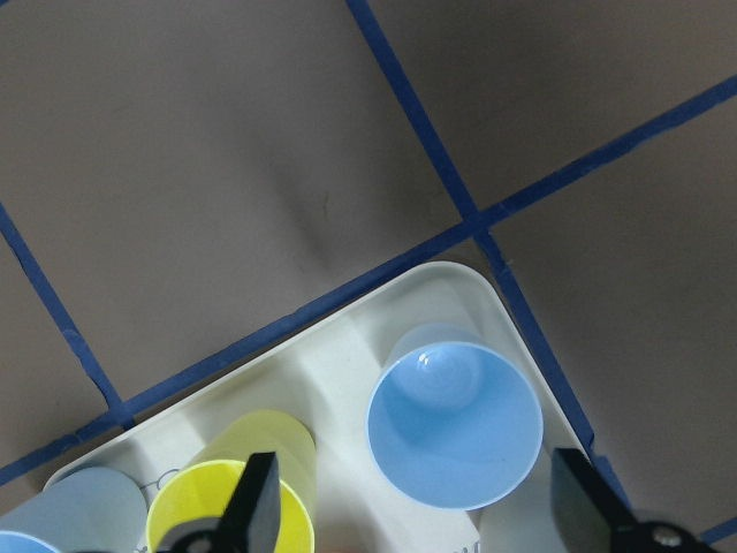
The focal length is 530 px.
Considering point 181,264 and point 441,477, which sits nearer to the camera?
point 441,477

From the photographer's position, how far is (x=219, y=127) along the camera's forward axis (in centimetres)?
29.9

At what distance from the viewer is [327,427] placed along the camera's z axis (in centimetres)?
31.9

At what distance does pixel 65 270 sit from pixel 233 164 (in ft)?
0.386

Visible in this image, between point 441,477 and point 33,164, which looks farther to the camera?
point 33,164

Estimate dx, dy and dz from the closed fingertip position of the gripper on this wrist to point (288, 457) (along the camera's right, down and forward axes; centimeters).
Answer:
(-5.3, 3.0, 9.9)

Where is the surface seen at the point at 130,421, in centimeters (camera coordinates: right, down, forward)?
(-14.6, 8.6, 32.3)

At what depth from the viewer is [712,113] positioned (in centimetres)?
29.2

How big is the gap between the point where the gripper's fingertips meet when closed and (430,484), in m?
0.104

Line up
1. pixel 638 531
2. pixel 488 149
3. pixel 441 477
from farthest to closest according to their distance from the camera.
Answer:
pixel 488 149 > pixel 441 477 > pixel 638 531

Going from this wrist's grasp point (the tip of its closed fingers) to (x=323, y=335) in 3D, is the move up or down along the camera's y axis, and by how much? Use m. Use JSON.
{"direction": "up", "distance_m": 0.024}

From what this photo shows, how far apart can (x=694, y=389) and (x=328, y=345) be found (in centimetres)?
21.7

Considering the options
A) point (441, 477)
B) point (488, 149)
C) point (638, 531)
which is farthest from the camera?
point (488, 149)

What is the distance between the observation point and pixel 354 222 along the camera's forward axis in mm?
304

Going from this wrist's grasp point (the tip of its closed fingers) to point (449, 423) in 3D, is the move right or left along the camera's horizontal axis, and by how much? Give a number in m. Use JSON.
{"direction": "right", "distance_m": 0.032}

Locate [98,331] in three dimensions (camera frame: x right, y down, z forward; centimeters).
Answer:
(-16.2, 3.1, 31.6)

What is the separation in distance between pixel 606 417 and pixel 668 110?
7.02 inches

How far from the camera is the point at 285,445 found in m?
0.270

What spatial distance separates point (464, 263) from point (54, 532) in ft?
0.807

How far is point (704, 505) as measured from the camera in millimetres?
323

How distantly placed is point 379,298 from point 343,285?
22 millimetres

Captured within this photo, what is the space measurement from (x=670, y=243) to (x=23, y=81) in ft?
1.232

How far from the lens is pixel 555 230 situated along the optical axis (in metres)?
0.302

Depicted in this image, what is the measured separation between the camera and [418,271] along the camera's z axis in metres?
0.299

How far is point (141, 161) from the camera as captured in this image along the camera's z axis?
0.302 m

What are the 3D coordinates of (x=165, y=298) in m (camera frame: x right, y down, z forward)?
(-0.121, 0.012, 0.312)
